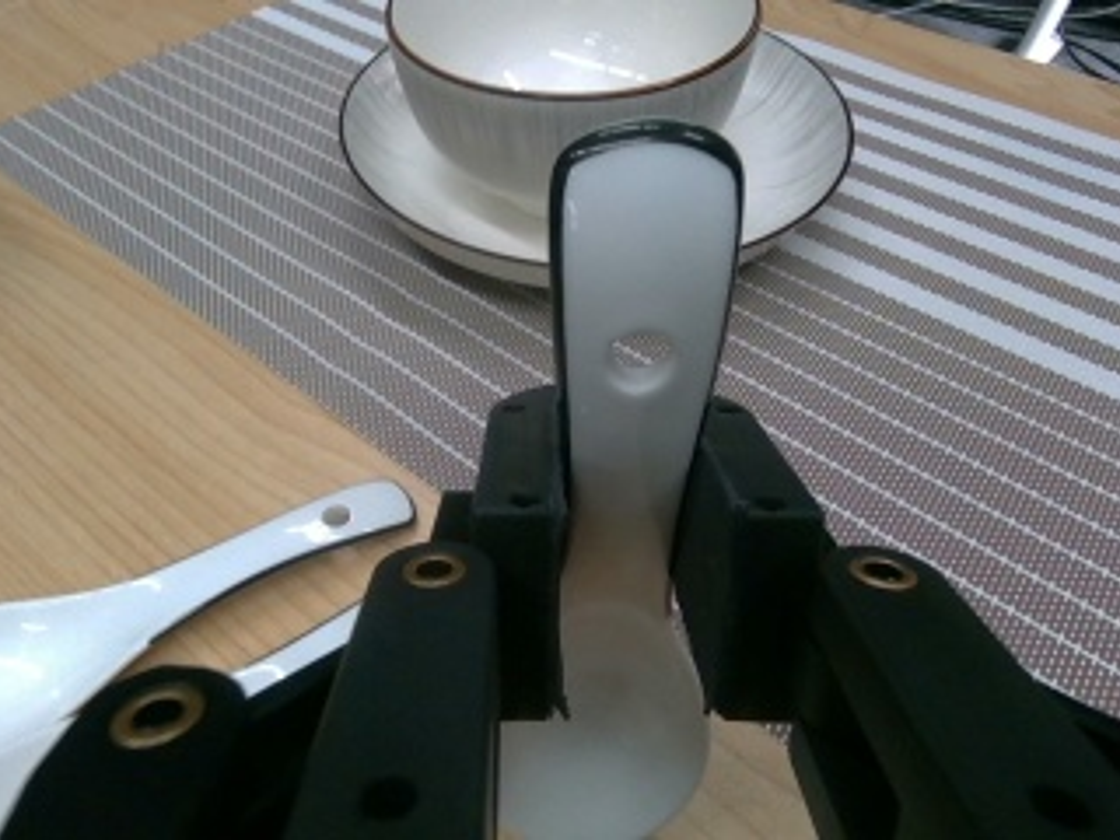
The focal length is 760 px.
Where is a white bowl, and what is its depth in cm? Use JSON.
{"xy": [484, 61], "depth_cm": 26.6}
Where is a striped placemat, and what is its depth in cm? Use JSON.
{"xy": [995, 327], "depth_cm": 24.9}
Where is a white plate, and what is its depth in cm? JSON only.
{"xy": [789, 131], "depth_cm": 28.9}
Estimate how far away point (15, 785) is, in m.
0.151
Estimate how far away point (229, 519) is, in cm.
20.6
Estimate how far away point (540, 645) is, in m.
0.079
